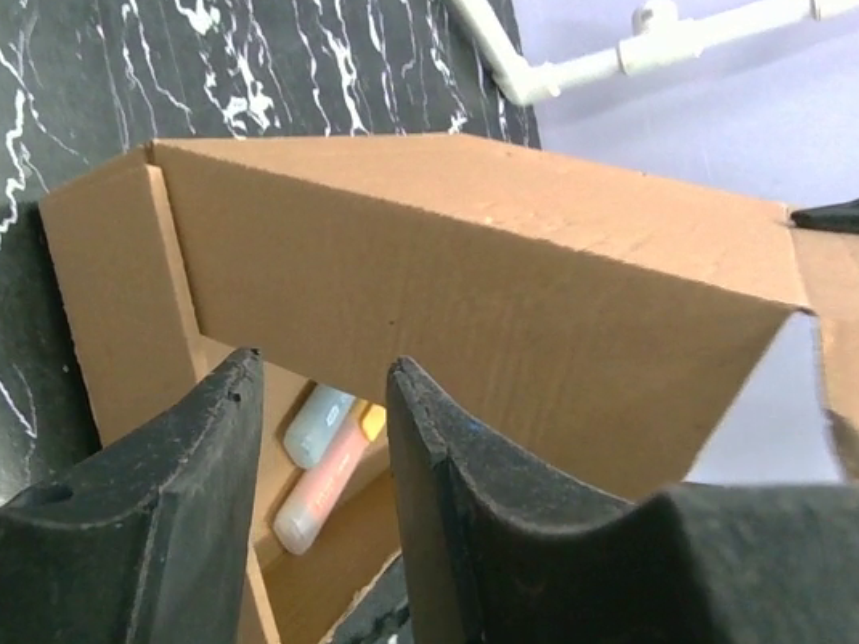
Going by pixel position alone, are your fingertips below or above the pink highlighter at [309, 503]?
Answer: above
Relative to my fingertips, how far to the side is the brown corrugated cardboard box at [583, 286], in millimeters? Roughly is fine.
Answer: 58 mm to the right
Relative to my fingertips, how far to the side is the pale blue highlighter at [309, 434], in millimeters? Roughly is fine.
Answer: 9 mm to the left
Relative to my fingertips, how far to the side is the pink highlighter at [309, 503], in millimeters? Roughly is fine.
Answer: 9 mm to the left
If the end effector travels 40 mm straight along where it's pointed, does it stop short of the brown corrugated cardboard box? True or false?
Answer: false
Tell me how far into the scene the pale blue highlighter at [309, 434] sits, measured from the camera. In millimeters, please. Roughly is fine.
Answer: around 340 mm
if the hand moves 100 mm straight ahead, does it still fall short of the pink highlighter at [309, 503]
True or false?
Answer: false
